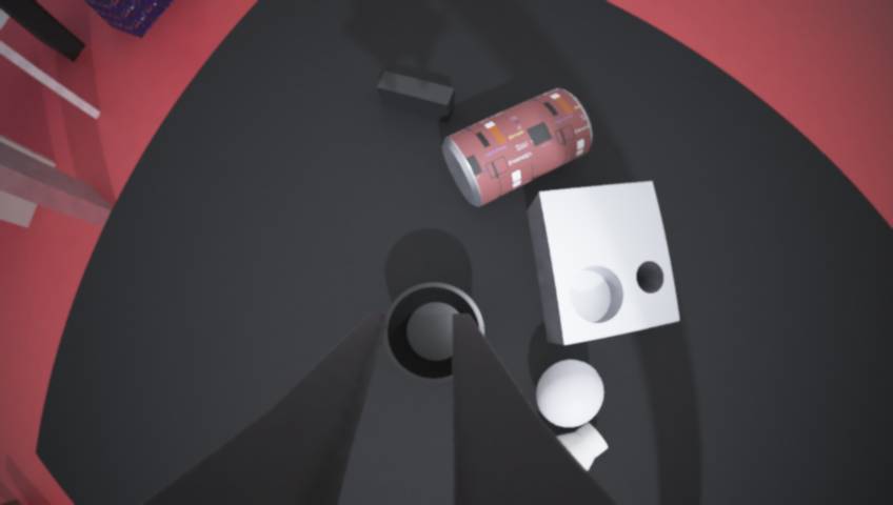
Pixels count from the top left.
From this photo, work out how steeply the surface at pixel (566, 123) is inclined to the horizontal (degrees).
19

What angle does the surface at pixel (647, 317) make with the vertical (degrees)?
90

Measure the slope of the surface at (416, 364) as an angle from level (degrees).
80

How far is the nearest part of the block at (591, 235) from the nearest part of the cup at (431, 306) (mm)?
59

